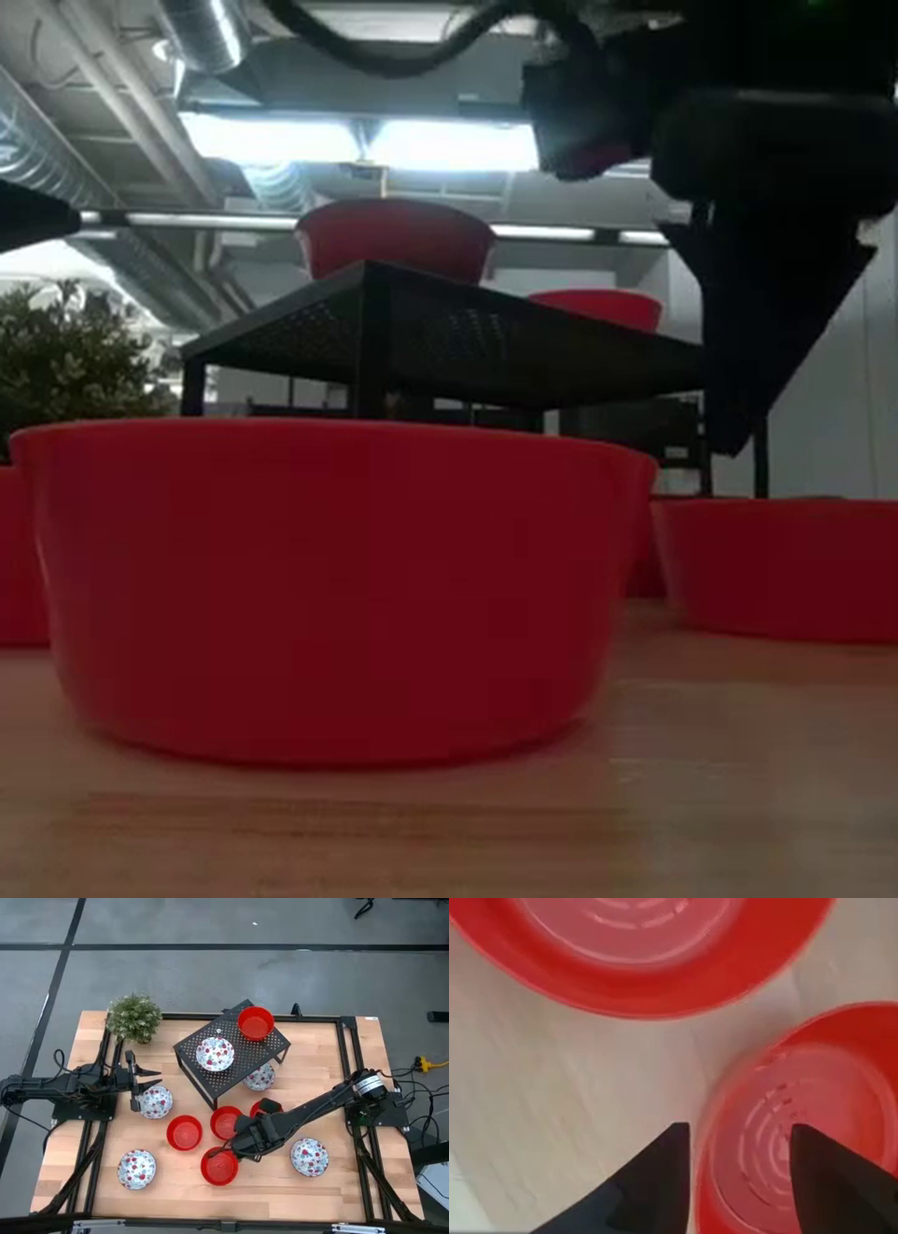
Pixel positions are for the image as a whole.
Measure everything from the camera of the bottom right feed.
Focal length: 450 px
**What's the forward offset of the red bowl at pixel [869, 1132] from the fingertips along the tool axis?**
7.4 centimeters.

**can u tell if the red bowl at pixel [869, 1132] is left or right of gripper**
Right.

